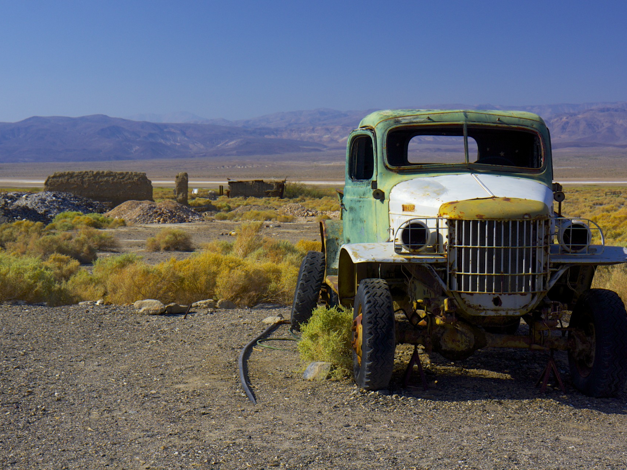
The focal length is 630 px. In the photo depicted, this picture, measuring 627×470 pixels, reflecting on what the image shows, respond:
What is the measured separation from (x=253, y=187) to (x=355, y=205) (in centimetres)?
3799

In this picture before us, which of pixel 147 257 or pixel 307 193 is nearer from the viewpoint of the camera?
pixel 147 257

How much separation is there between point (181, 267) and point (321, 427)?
7.21 meters

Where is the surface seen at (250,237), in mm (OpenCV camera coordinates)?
(-1660, 73, 16659)

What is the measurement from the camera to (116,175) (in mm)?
35134

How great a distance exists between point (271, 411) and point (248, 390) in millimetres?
599

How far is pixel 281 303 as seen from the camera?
1116 cm

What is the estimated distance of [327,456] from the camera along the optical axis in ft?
14.6

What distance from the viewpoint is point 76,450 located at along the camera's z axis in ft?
15.0

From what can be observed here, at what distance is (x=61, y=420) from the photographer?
527 cm

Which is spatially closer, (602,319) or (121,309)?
(602,319)

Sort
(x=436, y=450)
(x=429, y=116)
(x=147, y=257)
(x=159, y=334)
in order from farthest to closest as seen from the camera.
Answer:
1. (x=147, y=257)
2. (x=159, y=334)
3. (x=429, y=116)
4. (x=436, y=450)

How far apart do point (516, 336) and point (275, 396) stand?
2.32m

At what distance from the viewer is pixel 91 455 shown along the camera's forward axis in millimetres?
4488

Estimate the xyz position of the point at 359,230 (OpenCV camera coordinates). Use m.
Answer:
(0.55, -0.05, 7.57)

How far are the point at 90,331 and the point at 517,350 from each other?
571cm

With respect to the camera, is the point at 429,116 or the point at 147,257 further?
the point at 147,257

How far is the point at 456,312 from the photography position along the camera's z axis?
5.94 meters

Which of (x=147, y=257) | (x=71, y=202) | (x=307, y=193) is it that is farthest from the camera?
(x=307, y=193)

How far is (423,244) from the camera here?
5.57m

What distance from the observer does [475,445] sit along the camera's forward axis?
467 cm

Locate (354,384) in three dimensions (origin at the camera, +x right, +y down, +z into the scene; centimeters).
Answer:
(40, 146, 622)

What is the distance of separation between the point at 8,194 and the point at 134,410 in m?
30.4
